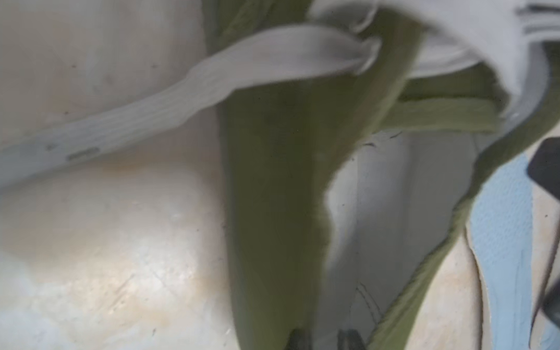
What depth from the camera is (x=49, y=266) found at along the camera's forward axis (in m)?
0.125

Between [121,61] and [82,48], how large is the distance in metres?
0.011

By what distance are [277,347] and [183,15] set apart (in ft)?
0.365

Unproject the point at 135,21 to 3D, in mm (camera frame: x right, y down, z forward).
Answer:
(-47, -48, 118)

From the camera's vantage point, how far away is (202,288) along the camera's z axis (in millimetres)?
153

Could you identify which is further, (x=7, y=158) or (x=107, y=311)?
(x=107, y=311)

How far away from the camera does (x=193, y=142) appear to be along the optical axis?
5.39 inches

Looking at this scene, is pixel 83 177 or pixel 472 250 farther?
pixel 472 250

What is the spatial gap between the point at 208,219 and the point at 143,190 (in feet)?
0.091

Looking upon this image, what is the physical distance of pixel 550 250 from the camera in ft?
1.066

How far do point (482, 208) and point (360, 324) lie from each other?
5.69 inches

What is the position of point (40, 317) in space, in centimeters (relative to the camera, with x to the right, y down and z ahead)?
(-7.7, 4.3, 12.8)

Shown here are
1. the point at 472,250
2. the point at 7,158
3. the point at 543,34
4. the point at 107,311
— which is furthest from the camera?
the point at 472,250

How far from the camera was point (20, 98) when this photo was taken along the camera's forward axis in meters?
0.110

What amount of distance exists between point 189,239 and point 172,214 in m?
0.012

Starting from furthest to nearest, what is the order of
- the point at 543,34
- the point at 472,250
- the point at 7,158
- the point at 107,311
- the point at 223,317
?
the point at 472,250 > the point at 223,317 > the point at 107,311 > the point at 7,158 > the point at 543,34

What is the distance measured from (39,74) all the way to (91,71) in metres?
0.013

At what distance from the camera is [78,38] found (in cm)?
11.2

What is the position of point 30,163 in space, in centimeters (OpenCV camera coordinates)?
(-7.5, -0.4, 11.5)

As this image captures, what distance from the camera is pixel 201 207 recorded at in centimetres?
14.5

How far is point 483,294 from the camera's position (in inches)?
10.59

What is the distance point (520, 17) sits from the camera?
66mm
